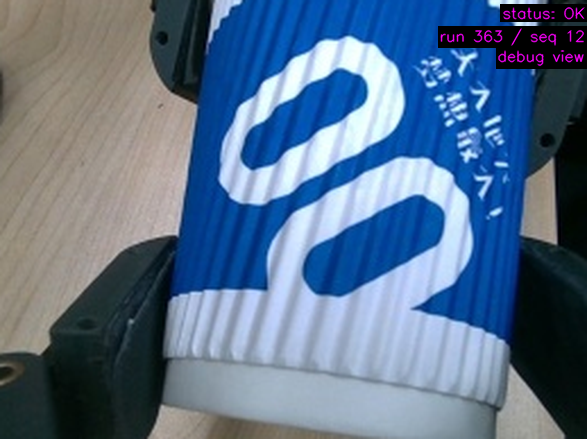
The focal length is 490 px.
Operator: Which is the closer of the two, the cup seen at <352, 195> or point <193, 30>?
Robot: cup seen at <352, 195>
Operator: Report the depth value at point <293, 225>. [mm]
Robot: 67
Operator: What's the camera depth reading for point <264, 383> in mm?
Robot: 63
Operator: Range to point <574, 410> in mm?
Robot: 74
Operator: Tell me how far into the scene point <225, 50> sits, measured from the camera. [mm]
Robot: 76
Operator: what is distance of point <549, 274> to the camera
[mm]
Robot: 82
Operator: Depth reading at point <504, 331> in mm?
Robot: 72
